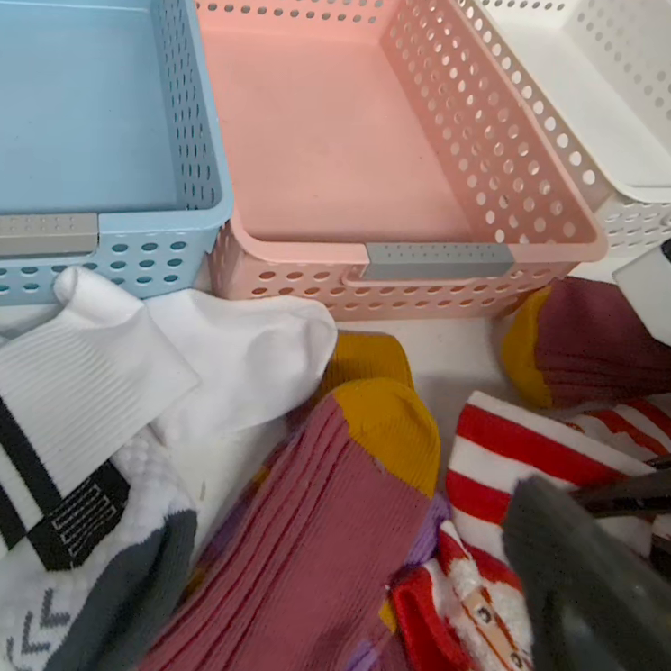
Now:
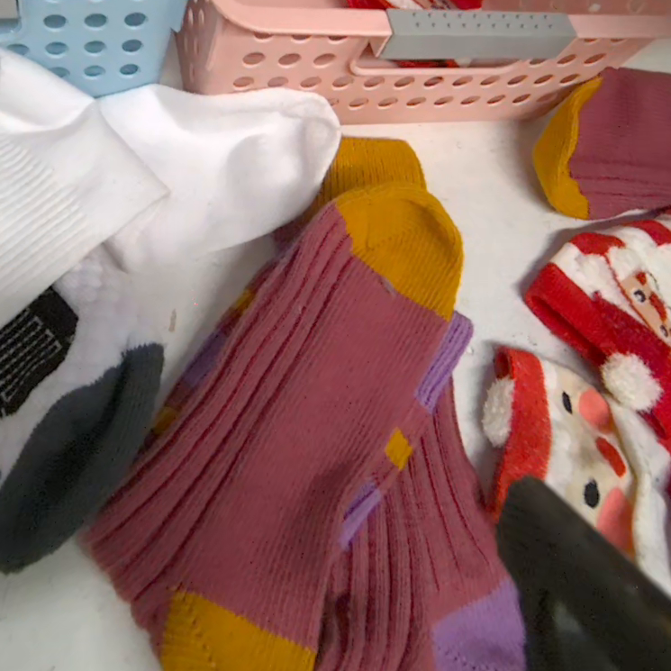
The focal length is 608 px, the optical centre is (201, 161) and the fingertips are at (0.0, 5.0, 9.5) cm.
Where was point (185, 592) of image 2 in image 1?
out of view
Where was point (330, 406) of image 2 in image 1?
[333, 571]
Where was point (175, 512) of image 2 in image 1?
[205, 660]
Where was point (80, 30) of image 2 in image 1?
[137, 253]
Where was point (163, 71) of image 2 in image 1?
[197, 279]
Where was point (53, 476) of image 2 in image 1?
[110, 622]
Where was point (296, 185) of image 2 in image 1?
[303, 375]
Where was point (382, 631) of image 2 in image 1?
out of view
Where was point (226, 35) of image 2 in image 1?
[246, 260]
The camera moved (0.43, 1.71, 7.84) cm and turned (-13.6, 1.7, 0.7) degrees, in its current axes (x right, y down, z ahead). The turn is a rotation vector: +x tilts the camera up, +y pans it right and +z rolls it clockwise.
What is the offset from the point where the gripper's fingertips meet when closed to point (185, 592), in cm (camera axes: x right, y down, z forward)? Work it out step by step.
Same point in image 1: out of view, so can't triangulate
Estimated depth ~ 17.5 cm
Right of the camera ~ -0.5 cm
Down from the camera ~ 11.6 cm
From the fingertips = (right, down, depth) - fingertips = (-0.5, 11.6, 17.5) - (0.0, 5.0, 9.5) = (-0.5, 6.6, 8.0) cm
Is that point where the fingertips would close? no
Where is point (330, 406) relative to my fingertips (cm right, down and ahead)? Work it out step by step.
Same point in image 1: (333, 571)
Lens distortion: small
Corrected for the turn = (333, 571) rotated by (13.6, -1.7, -0.7) degrees = (304, 384)
Shift in x = 304 - 330 = -26 px
Pixels from centre = 304 - 201 = 103 px
Depth = (focal length * move right - pixels from centre * move ahead) / shift = (608 * 0.43 - 103 * 7.84) / (-26) = (261.44 - 807.52) / (-26) = -546.08 / (-26) = 21.0 cm
Right of the camera ~ 4.5 cm
Down from the camera ~ 7.9 cm
From the fingertips = (right, down, depth) - fingertips = (4.5, 7.9, 21.0) - (0.0, 5.0, 9.5) = (4.5, 2.9, 11.5) cm
Is that point where the fingertips would close? no
